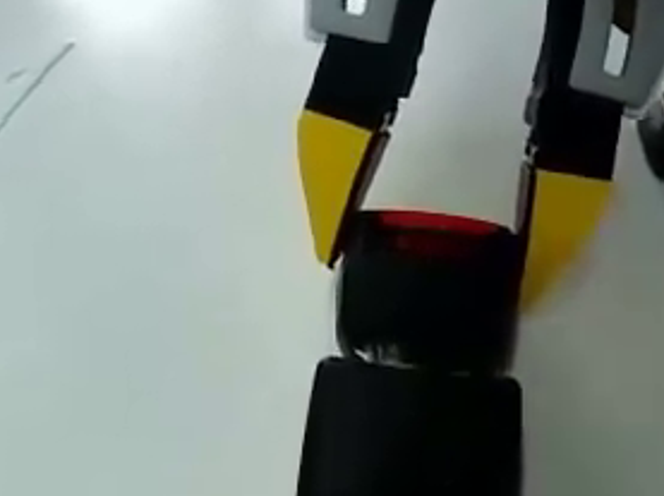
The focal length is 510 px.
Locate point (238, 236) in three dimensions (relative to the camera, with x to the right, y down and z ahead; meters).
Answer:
(-0.034, -0.005, 0.185)

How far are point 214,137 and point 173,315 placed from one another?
0.092 meters

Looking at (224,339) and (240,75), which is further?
(240,75)

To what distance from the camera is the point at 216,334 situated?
160 millimetres

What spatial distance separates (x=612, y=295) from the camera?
0.156 metres

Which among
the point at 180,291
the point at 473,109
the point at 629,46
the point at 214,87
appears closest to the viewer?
the point at 629,46

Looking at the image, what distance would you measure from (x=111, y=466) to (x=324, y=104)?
0.404 ft

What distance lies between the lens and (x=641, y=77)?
0.113 meters

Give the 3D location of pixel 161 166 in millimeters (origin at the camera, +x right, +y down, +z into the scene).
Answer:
(-75, -39, 216)

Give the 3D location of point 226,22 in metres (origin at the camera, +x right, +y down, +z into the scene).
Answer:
(-0.068, -0.149, 0.301)

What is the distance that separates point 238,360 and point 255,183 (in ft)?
0.253

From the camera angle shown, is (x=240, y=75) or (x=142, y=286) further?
(x=240, y=75)

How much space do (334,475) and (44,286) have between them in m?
0.149

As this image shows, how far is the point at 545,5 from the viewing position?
0.963ft

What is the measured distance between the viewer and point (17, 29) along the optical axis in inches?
15.62

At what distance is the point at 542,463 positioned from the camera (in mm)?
124

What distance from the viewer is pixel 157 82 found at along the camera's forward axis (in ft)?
0.867

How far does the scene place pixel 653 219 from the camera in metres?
0.176

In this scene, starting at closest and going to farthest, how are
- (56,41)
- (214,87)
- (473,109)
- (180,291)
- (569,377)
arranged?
(569,377)
(180,291)
(473,109)
(214,87)
(56,41)

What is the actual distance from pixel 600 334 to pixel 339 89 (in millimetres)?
110

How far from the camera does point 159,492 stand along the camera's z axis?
0.426 ft

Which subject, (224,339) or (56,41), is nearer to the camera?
(224,339)

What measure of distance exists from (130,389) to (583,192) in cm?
14.8
